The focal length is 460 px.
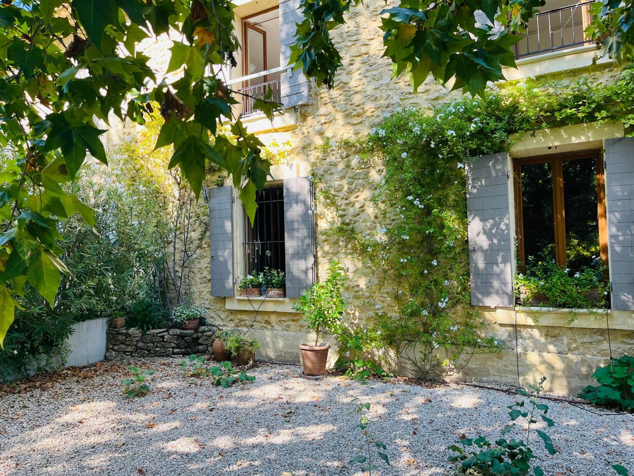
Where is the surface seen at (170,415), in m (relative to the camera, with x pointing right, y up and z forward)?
(-1.32, -1.60, 4.10)

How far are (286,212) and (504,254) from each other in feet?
8.82

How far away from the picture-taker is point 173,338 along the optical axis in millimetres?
6469

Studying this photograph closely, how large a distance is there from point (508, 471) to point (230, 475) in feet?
5.37

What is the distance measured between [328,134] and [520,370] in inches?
139

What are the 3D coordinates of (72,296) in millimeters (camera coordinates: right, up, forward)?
(-2861, -684, 5324)

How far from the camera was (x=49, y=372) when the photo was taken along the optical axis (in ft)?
18.3

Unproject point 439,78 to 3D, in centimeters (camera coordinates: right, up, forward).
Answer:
(33, 43, 122)

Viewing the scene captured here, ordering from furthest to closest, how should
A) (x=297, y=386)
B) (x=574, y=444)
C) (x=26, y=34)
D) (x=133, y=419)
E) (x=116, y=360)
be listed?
(x=116, y=360)
(x=297, y=386)
(x=133, y=419)
(x=574, y=444)
(x=26, y=34)

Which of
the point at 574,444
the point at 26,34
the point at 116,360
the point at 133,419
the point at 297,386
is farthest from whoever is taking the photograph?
the point at 116,360

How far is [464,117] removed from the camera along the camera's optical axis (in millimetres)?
4863

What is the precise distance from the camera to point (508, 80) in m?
4.75

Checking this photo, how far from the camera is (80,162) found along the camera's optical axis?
3.31 feet

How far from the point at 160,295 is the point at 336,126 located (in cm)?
370

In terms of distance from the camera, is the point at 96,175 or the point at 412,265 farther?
the point at 96,175

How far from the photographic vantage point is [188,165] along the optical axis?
105 centimetres

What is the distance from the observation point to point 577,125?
4.45 metres

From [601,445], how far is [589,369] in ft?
4.33

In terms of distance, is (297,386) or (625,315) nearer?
(625,315)

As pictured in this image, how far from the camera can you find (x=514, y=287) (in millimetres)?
4617

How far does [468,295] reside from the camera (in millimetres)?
4867

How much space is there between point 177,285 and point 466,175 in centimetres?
454

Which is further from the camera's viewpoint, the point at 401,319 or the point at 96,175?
the point at 96,175
